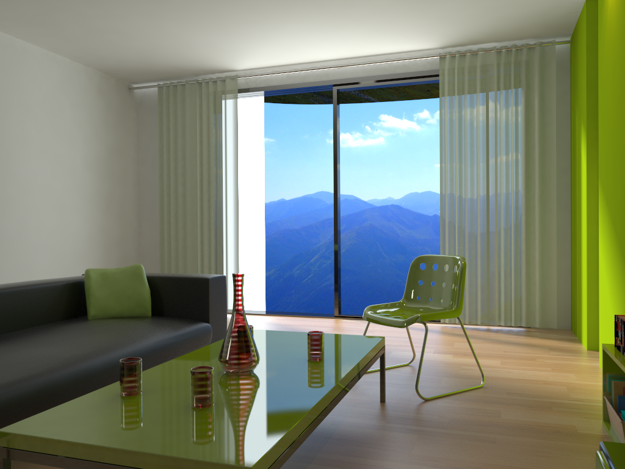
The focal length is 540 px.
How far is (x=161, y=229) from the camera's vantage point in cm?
617

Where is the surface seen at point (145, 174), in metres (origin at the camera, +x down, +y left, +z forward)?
(-0.71, 1.96, 6.36)

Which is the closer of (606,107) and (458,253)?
(606,107)

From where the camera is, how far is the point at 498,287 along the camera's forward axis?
5.03 metres

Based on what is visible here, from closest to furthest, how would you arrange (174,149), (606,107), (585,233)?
(606,107) < (585,233) < (174,149)

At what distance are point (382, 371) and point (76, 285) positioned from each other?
6.51ft

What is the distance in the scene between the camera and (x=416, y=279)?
138 inches

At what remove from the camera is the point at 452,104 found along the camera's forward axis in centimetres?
513

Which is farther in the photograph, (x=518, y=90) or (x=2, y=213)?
(x=518, y=90)

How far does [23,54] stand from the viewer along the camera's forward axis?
191 inches

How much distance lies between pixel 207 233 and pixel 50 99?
2025 mm

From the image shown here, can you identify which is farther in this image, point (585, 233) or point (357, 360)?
point (585, 233)

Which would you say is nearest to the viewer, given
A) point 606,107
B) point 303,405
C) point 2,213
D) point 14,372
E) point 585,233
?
point 303,405

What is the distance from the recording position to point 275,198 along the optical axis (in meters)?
11.7

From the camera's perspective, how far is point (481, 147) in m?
5.01

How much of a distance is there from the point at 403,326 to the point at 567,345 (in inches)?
77.8

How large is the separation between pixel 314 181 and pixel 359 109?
1823mm

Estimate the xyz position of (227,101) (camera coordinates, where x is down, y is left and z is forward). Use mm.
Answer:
(-1440, 920, 5845)

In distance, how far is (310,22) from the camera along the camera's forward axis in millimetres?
4466

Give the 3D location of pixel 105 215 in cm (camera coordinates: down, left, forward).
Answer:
(-20, 224, 586)

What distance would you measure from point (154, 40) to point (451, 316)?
11.8 ft

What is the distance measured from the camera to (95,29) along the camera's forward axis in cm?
459

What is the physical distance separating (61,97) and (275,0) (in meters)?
2.53
